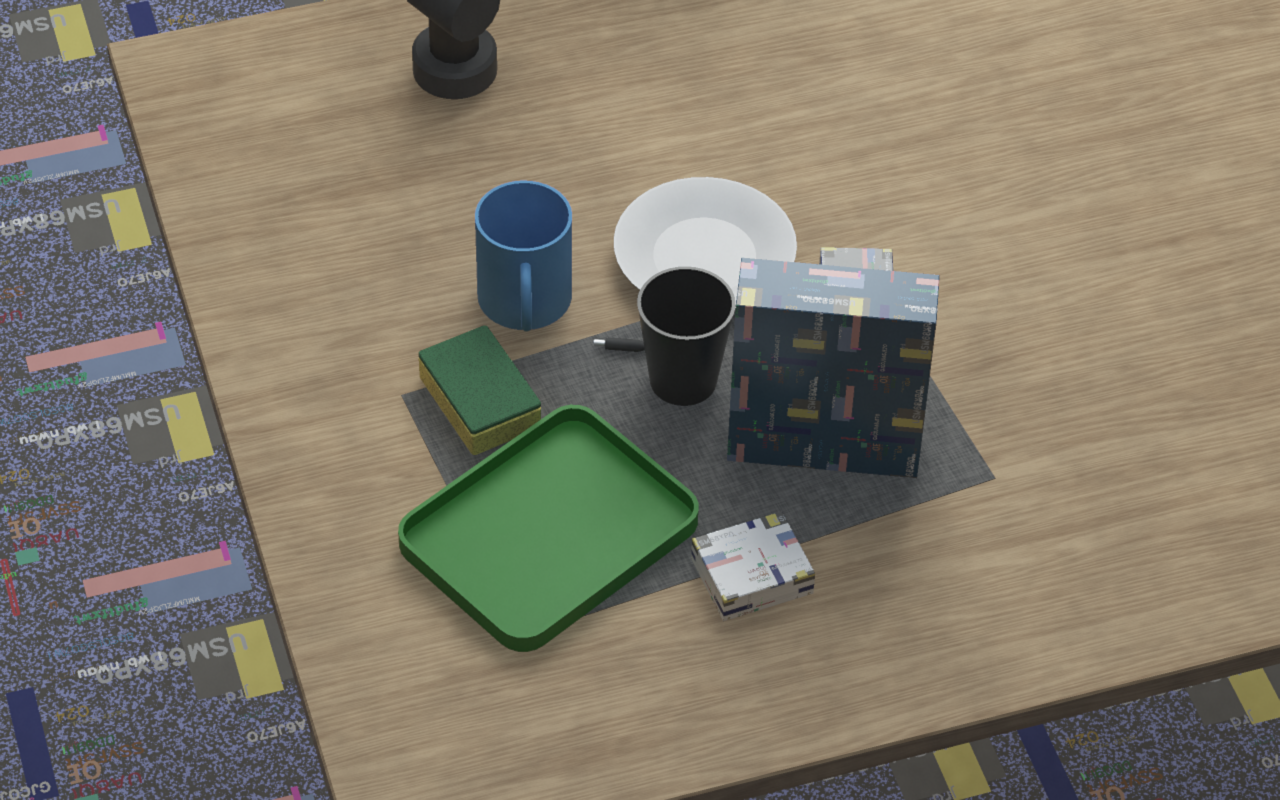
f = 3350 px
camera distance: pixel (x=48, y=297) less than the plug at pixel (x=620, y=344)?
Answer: No.
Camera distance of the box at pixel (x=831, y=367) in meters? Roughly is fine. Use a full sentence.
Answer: As far as I can tell, the box at pixel (x=831, y=367) is 2.9 m from the camera.
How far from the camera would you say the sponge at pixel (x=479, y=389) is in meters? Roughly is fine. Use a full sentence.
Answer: Along the camera's viewing axis, the sponge at pixel (x=479, y=389) is 3.0 m out.
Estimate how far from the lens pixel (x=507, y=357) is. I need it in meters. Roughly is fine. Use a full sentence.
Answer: Seen from the camera, pixel (x=507, y=357) lies at a depth of 3.0 m.
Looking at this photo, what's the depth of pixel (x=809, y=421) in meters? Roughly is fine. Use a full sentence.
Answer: The range from the camera to pixel (x=809, y=421) is 2.9 m.
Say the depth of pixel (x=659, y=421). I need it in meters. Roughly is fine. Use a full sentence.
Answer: Pixel (x=659, y=421) is at a depth of 3.0 m.
